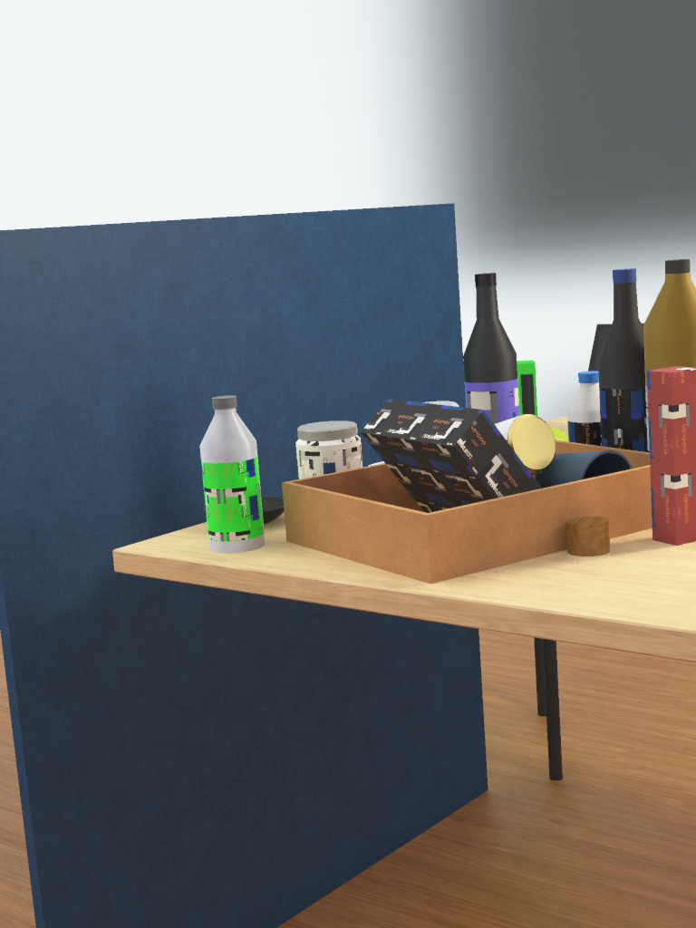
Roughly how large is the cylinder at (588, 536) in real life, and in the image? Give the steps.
True size ≈ 4.7 cm
Edge pixels: (566, 536), (609, 536)
Size in the image = 609 − 566 = 43 px
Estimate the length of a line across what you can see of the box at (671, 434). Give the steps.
True size ≈ 20.1 cm
Edge pixels: (671, 367), (671, 544)
Size in the image = 544 − 367 = 177 px
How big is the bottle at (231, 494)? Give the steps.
True size ≈ 19.0 cm
Edge pixels: (223, 396), (237, 552)
Size in the image = √((237 − 223)² + (552 − 396)²) = 157 px
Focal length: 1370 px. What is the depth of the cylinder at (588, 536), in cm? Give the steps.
Depth = focal length × true size / size in the image = 1370 × 4.7 / 43 = 149.7 cm
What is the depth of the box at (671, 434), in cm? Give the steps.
Depth = focal length × true size / size in the image = 1370 × 20.1 / 177 = 155.6 cm
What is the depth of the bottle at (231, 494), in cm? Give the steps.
Depth = focal length × true size / size in the image = 1370 × 19.0 / 157 = 165.8 cm
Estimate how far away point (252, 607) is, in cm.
227.1
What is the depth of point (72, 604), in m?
1.974
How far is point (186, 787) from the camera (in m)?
2.174
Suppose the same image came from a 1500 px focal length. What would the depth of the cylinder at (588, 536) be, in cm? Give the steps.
Depth = focal length × true size / size in the image = 1500 × 4.7 / 43 = 164.0 cm
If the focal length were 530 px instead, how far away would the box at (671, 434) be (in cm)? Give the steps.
Depth = focal length × true size / size in the image = 530 × 20.1 / 177 = 60.2 cm
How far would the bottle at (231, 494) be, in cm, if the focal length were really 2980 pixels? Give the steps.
Depth = focal length × true size / size in the image = 2980 × 19.0 / 157 = 360.6 cm
